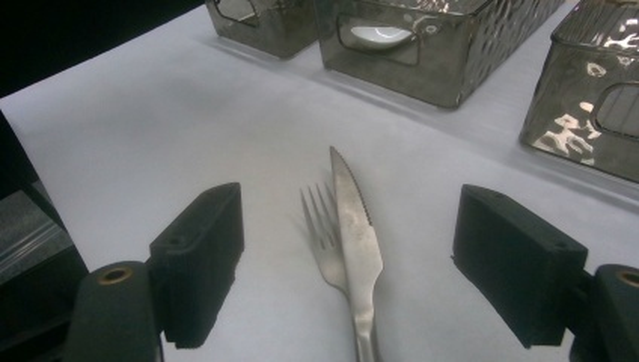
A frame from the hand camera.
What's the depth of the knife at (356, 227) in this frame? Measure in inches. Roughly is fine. I'd estimate 7 in.
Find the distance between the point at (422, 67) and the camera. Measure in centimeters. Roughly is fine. Around 25 cm.
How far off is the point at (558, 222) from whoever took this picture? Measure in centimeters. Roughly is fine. That's 19 cm.
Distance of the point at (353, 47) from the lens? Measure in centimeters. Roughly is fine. Its depth is about 29 cm.
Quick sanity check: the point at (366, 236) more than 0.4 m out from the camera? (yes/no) no
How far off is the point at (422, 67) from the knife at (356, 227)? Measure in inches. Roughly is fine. Looks like 6 in.
